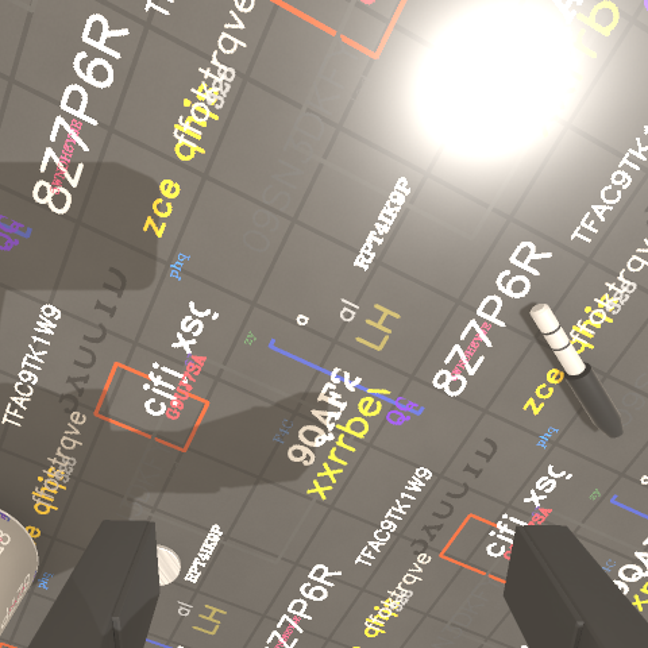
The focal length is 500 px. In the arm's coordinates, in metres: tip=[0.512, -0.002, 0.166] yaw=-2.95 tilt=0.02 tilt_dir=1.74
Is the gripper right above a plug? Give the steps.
Plug: at (579, 374)
Spot straight below the gripper: (311, 365)
Error right in the image ≈ 0.095 m
Error up in the image ≈ 0.002 m
Image right, in the arm's axes = (cos(yaw), sin(yaw)) = (cos(-2.95), sin(-2.95)) = (-0.982, -0.190)
Image up, in the arm's axes = (-sin(yaw), cos(yaw)) = (0.190, -0.982)
Move = error right × image right + error up × image up = 0.095 × (-0.982, -0.190) + 0.002 × (0.190, -0.982) = (-0.093, -0.020) m
Target = tip + move = (0.512, -0.002) + (-0.093, -0.020) = (0.419, -0.022) m
Distance to move = √((-0.093)² + (-0.020)²) = 0.095 m
Lined up (within 0.02 m)? 0.095 ≥ 0.02, so no
